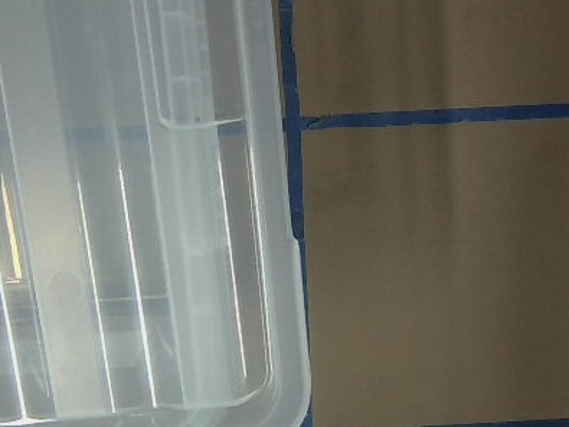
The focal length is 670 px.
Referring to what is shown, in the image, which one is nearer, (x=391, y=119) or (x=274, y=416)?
(x=274, y=416)

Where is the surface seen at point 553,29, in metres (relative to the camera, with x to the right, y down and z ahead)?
(0.189, -0.129, 0.470)

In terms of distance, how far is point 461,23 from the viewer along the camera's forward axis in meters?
0.47

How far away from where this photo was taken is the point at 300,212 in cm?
49.0

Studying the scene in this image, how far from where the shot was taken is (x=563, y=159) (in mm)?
483

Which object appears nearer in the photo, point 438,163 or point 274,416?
point 274,416

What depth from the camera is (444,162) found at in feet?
1.59

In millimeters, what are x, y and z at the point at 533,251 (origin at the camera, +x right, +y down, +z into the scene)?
(186, 28, 493)

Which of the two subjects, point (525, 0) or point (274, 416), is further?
point (525, 0)

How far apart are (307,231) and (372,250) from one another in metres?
0.05

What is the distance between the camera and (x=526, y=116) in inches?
18.86

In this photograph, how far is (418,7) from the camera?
46.9 centimetres

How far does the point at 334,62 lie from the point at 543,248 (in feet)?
0.68

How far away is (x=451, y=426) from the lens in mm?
512

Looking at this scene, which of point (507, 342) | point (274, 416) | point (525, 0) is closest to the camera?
point (274, 416)

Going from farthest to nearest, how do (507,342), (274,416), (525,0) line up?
(507,342)
(525,0)
(274,416)

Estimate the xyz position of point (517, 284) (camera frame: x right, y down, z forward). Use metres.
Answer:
(0.175, 0.054, 0.496)

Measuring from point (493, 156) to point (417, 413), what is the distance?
0.670ft

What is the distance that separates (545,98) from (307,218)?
0.19m

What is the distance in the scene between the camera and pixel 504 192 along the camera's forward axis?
1.596 ft

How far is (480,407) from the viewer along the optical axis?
51.0 cm

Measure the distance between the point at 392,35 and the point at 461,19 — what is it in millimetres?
49

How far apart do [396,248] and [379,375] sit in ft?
0.33
